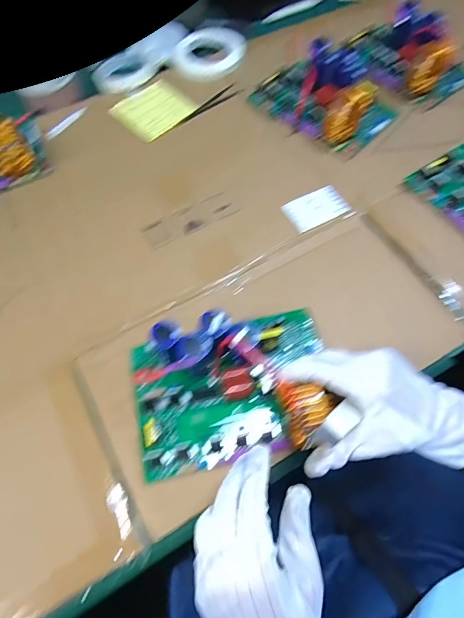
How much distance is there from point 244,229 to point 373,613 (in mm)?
412

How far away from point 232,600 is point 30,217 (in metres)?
0.478

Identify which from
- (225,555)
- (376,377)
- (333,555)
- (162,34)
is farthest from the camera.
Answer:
(162,34)

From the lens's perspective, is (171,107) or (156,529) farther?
(171,107)

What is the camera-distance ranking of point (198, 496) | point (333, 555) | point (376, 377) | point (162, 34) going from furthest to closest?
point (162, 34) > point (333, 555) > point (198, 496) > point (376, 377)

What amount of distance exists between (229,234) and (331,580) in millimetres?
394

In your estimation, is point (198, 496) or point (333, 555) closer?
point (198, 496)

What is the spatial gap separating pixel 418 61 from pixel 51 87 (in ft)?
1.799

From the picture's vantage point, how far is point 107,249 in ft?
1.571

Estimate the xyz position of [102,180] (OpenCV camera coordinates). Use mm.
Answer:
(-181, -180, 528)

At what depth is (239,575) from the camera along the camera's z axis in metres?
0.250

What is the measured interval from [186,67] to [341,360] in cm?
55.9

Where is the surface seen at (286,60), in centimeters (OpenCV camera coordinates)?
(8.5, -38.6, 58.8)

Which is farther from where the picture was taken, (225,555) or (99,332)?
(99,332)

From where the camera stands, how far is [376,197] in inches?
19.96

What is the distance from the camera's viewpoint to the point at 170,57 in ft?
2.071

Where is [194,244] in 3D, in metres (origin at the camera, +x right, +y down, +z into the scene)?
(-0.047, -0.081, 0.475)

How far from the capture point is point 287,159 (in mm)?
542

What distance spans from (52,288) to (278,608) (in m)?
0.390

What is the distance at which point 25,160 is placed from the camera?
1.680 ft

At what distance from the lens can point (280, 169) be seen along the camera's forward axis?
1.733ft

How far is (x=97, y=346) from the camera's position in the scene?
16.54 inches

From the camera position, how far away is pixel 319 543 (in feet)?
1.360
